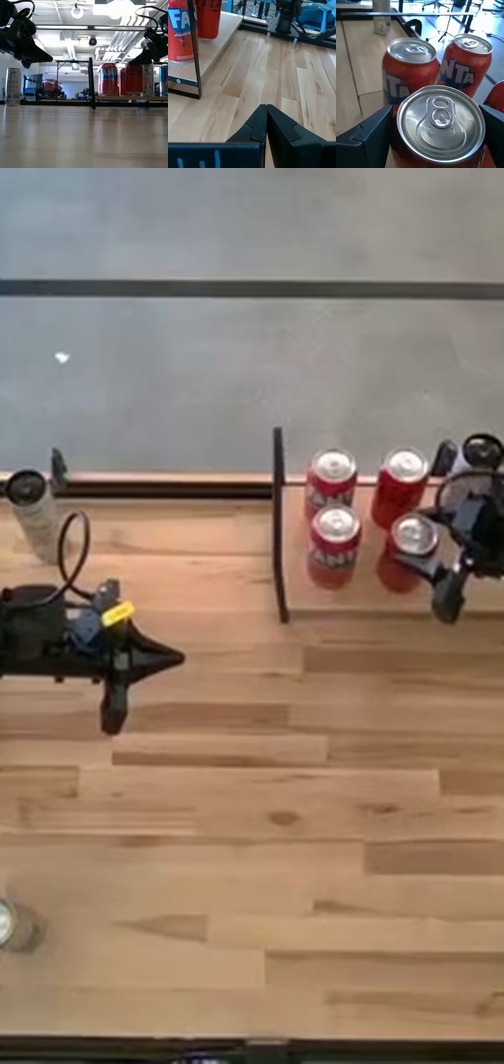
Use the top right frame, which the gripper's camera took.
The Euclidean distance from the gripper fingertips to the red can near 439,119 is 19 millimeters.
